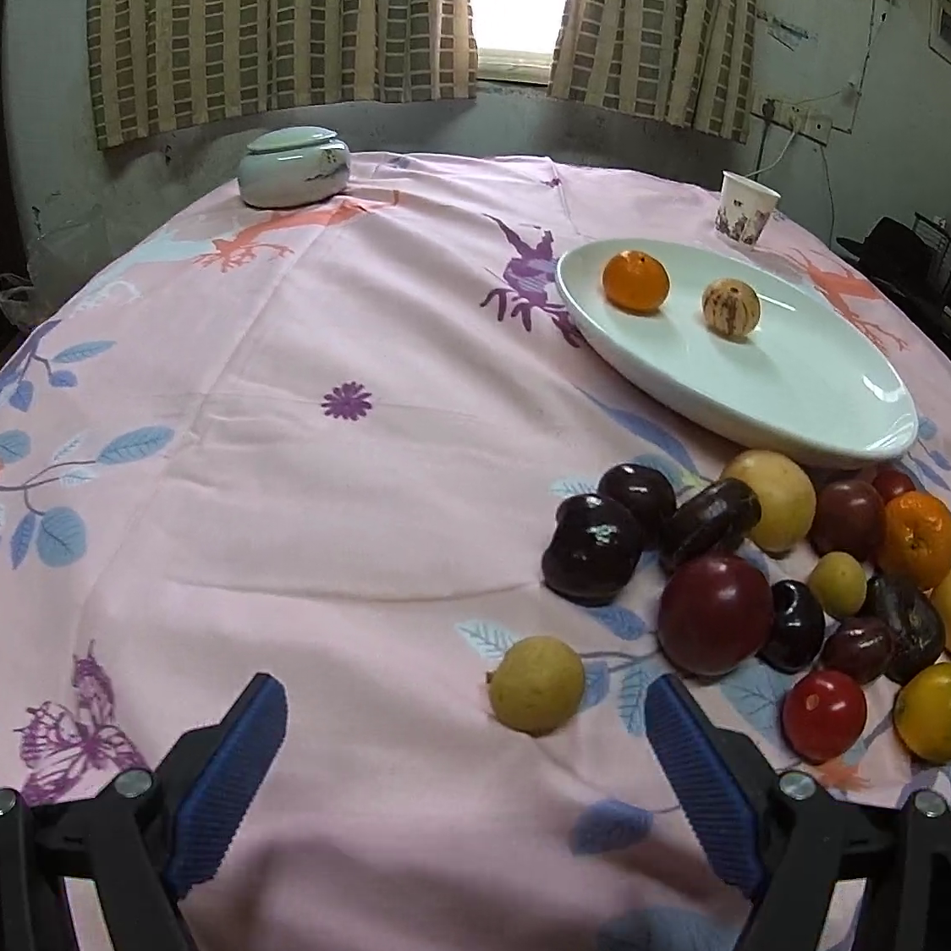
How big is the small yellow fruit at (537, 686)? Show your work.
Physical span ≈ 3.0 cm
Opposite edges: (507, 727), (569, 645)
Span in pixels = √((569 − 507)² + (727 − 645)²) = 103 px
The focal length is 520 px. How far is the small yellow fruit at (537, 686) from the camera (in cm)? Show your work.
Depth = focal length × physical span / span in pixels = 520 × 3.0 / 103 = 15.1 cm
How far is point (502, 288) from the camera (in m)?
0.305
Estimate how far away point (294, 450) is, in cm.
21.9
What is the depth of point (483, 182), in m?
0.527
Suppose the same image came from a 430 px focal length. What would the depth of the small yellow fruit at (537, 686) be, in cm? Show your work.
Depth = focal length × physical span / span in pixels = 430 × 3.0 / 103 = 12.5 cm
